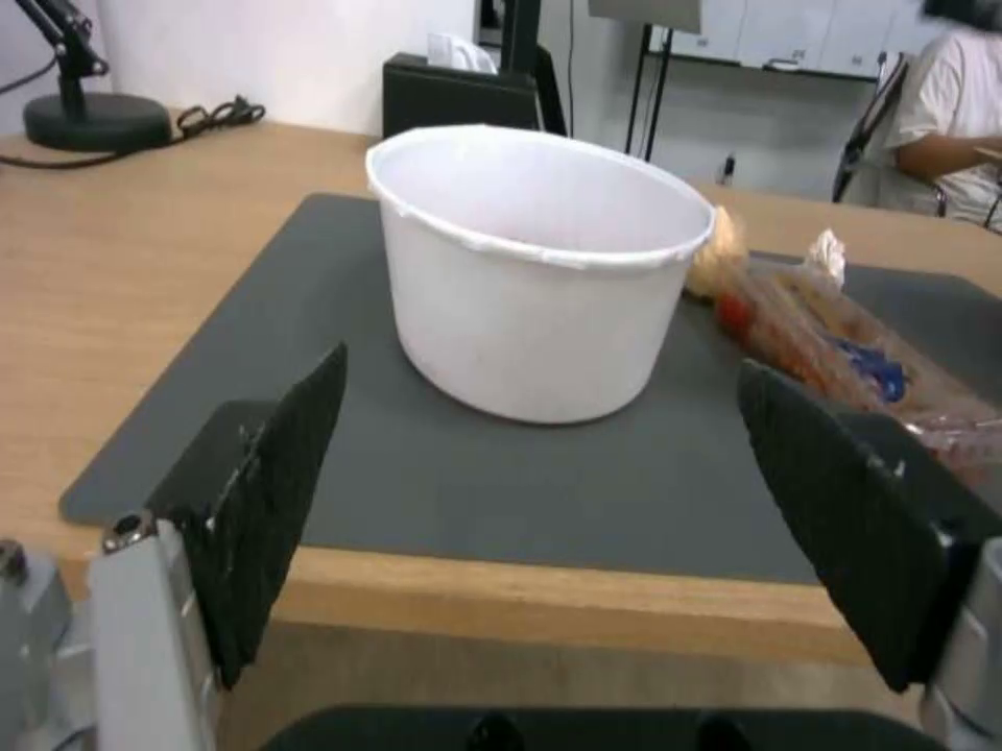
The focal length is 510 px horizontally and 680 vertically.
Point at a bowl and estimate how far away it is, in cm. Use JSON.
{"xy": [538, 270], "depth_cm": 26.9}
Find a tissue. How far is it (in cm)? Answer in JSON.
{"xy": [825, 253], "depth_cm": 50.6}
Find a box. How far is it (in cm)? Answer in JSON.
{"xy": [845, 360], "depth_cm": 34.3}
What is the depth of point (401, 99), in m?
0.666
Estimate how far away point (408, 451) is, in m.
0.294
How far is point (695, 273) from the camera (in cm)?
46.4
